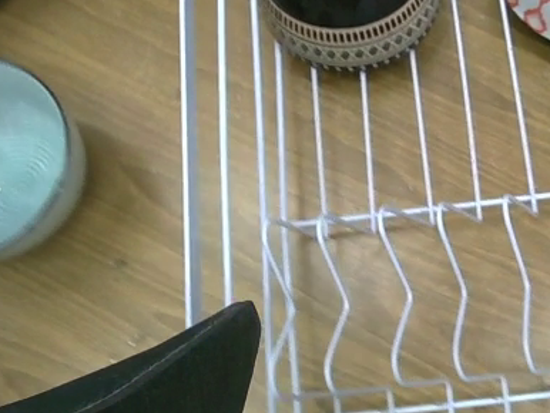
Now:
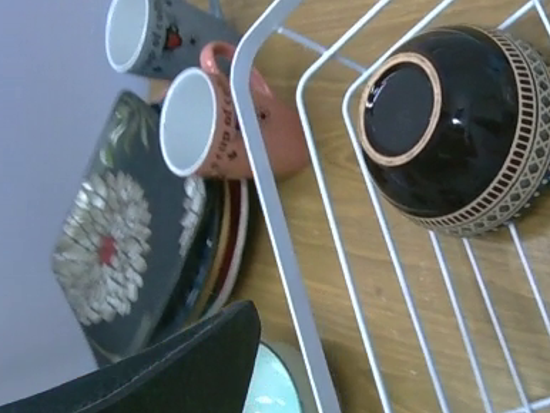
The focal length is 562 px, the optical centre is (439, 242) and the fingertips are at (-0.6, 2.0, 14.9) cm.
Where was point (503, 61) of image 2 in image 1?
out of view
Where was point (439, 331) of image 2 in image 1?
[241, 148]
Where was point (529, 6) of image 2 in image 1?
out of view
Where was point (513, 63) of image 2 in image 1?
out of view
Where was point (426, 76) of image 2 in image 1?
out of view
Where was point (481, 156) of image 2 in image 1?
[367, 1]
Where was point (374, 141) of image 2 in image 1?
out of view
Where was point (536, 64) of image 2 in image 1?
out of view
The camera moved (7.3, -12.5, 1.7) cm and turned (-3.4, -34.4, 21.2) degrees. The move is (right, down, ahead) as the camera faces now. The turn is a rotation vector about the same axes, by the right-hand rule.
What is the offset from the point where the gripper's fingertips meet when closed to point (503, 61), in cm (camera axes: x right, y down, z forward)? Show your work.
Same point in image 1: out of view, so can't triangulate
Depth by eye ~ 25.6 cm
Right of the camera = (x - centre x) * depth / focal length = (503 - 439) * 25.6 / 562 = 2.9 cm
Down from the camera = (y - centre y) * depth / focal length = (61 - 242) * 25.6 / 562 = -8.2 cm
From the fingertips = (right, down, depth) - fingertips = (2.9, -8.2, 25.6) - (-0.6, 2.0, 14.9) = (3.5, -10.2, 10.7) cm
Is that point where the fingertips would close? no
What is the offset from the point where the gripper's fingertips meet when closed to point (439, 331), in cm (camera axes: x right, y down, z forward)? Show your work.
Same point in image 1: (241, 148)
Lens distortion: small
Corrected for the turn = (241, 148) rotated by (3.4, 34.4, -21.2) degrees = (555, 131)
Disparity in y = 131 - 331 = -200 px
Pixels from centre = 131 - 242 = -111 px
Depth = (focal length * move down - pixels from centre * move ahead) / disparity = (562 * (-12.5) - (-111) * 1.7) / (-200) = (-7025 - (-188.7)) / (-200) = -6836.3 / (-200) = 34.2 cm
Right of the camera = (x - centre x) * depth / focal length = (439 - 439) * 34.2 / 562 = 0.0 cm
Down from the camera = (y - centre y) * depth / focal length = (331 - 242) * 34.2 / 562 = 5.4 cm
From the fingertips = (right, down, depth) - fingertips = (0.0, 5.4, 34.2) - (-0.6, 2.0, 14.9) = (0.6, 3.4, 19.3) cm
Is that point where the fingertips would close? no
